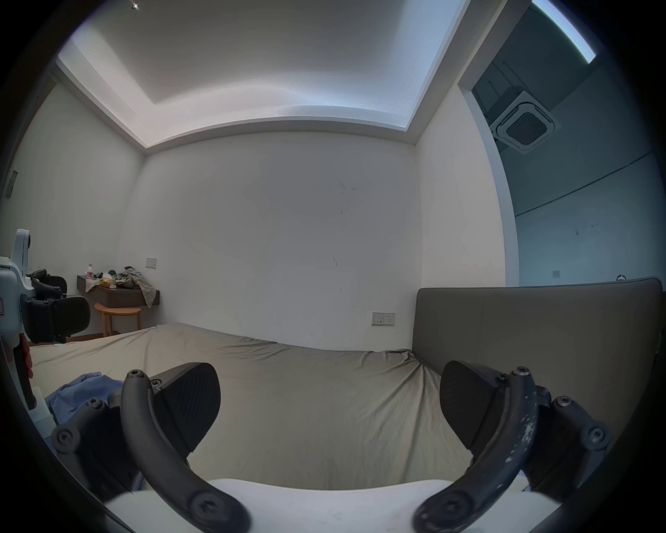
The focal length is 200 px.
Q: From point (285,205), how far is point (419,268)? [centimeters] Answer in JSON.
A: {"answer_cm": 118}
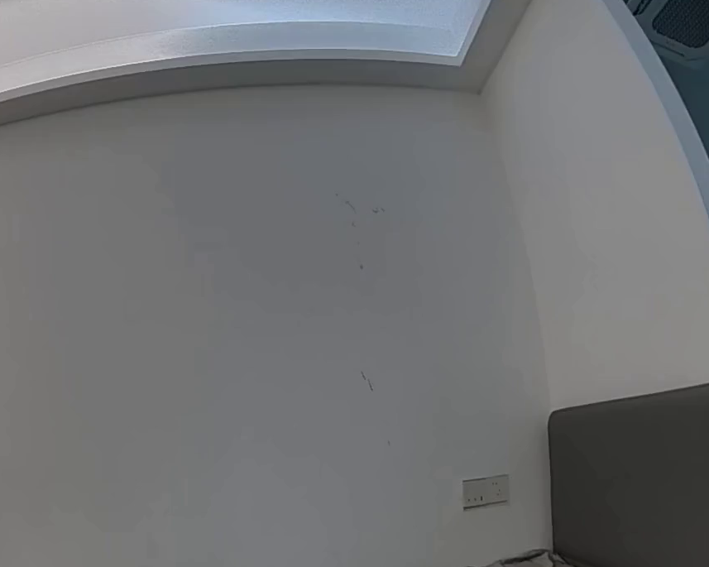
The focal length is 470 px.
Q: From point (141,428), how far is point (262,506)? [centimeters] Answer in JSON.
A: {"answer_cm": 46}
